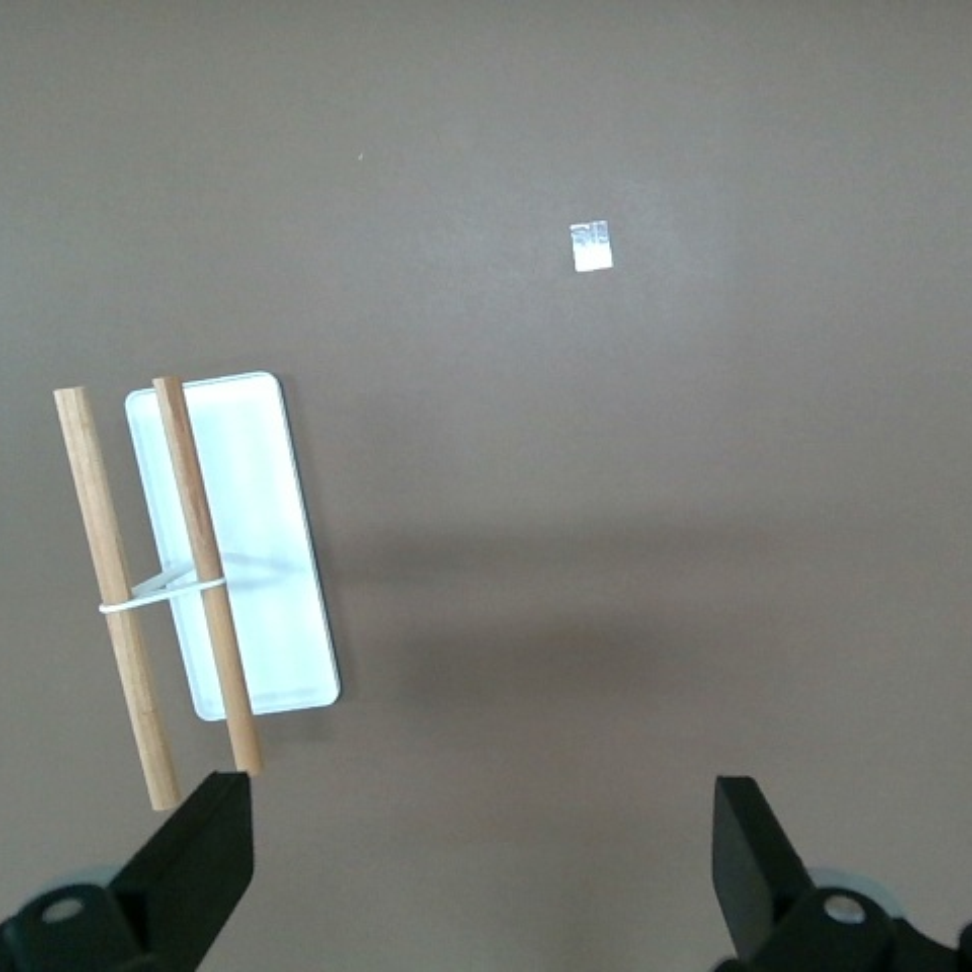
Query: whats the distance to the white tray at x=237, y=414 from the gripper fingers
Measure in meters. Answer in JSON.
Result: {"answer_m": 0.428}
